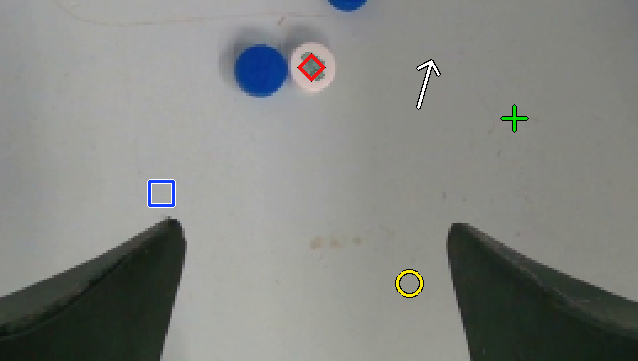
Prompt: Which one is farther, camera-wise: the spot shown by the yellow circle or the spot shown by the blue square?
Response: The spot shown by the yellow circle

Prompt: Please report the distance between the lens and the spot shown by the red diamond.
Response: 27.3 centimetres

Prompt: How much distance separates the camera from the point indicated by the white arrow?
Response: 30.3 centimetres

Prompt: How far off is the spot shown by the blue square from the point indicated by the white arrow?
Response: 19.3 centimetres

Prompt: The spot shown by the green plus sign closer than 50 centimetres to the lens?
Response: Yes

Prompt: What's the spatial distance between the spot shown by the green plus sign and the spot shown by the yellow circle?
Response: 13.9 centimetres

